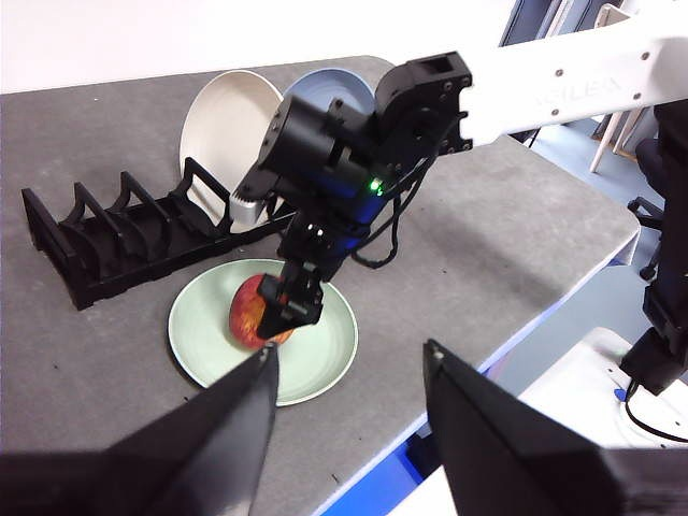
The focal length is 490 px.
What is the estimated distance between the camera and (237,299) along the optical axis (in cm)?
49.6

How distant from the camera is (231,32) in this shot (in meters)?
0.990

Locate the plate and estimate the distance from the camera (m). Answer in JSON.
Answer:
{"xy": [324, 360], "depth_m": 0.531}

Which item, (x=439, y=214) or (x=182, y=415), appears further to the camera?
(x=439, y=214)

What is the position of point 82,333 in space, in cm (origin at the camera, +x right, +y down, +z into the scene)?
(-27.2, 7.6, 49.5)

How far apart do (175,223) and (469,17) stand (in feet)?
4.031

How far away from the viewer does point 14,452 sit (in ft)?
1.312

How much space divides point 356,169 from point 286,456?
0.898 ft

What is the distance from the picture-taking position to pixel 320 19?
1.115 m

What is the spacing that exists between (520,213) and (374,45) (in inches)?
26.66

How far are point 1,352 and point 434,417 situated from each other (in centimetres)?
49.2

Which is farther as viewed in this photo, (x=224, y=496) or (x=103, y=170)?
(x=103, y=170)

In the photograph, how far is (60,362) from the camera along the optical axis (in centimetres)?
46.7

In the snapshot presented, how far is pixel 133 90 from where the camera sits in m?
0.871

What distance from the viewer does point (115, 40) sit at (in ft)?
2.776

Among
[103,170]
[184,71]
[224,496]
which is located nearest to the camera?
[224,496]

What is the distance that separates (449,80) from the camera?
32.0 centimetres

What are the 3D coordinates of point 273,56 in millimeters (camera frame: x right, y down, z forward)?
(-175, -453, 1097)
